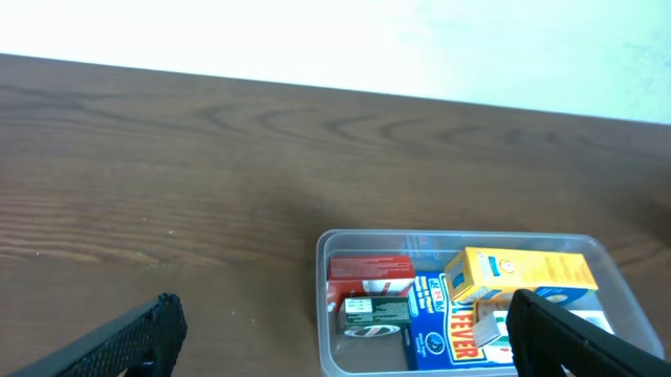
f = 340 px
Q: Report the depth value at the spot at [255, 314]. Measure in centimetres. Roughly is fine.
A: about 36cm
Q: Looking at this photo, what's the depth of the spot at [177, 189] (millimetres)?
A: about 440mm
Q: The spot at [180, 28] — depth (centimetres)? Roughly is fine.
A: about 52cm
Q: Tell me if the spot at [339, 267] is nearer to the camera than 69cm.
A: yes
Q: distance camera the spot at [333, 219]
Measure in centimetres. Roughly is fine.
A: about 45cm
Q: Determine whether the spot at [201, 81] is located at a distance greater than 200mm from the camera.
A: yes
